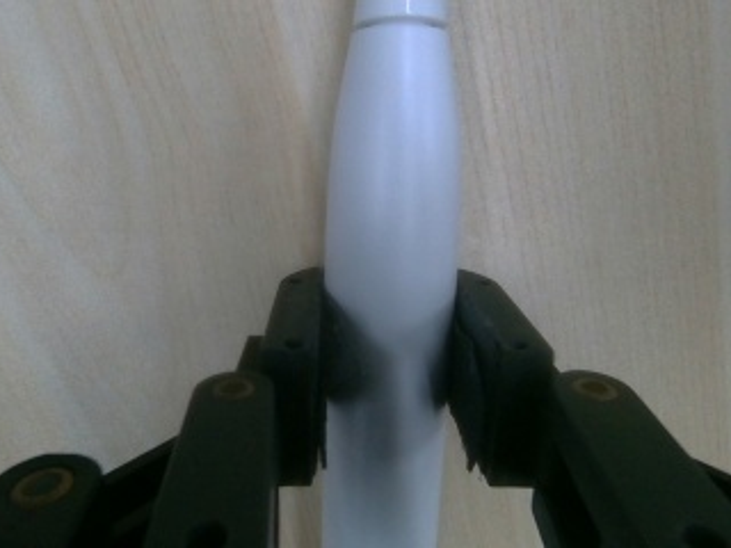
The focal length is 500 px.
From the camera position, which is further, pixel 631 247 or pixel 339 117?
pixel 631 247

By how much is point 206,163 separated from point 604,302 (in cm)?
9.8

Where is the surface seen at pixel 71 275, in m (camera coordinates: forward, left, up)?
(0.109, 0.067, 0.000)

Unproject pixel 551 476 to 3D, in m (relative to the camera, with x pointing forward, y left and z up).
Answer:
(0.071, -0.026, -0.028)

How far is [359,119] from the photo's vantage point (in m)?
0.080

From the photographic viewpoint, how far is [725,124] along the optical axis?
0.112 metres

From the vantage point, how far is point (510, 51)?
10.5 cm

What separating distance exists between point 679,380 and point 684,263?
0.104ft

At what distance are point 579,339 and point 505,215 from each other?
38mm

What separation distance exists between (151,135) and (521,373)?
8.5 centimetres

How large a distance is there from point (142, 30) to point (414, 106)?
59 mm

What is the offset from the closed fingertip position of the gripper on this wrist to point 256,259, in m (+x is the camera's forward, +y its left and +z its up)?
(0.001, 0.027, 0.010)

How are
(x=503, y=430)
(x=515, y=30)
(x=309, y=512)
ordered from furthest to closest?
1. (x=309, y=512)
2. (x=515, y=30)
3. (x=503, y=430)

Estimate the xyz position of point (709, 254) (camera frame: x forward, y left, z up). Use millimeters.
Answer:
(121, -81, 5)

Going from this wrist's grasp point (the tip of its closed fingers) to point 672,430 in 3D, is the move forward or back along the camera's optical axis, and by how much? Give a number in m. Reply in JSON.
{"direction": "forward", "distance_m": 0.025}

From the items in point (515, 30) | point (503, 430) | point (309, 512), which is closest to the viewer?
point (503, 430)

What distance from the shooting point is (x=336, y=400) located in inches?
3.56

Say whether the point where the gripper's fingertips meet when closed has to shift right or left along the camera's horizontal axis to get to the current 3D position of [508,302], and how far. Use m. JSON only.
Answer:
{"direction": "right", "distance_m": 0.022}

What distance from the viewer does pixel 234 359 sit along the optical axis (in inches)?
4.76

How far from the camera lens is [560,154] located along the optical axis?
11.1cm

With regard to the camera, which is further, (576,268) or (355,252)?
(576,268)

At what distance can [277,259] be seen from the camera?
0.115 metres

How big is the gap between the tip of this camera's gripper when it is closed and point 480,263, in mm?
27

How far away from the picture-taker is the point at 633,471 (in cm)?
5.6

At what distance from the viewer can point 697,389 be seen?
0.436 feet

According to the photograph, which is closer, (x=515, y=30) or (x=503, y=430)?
(x=503, y=430)

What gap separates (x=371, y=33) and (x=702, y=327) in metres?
0.109
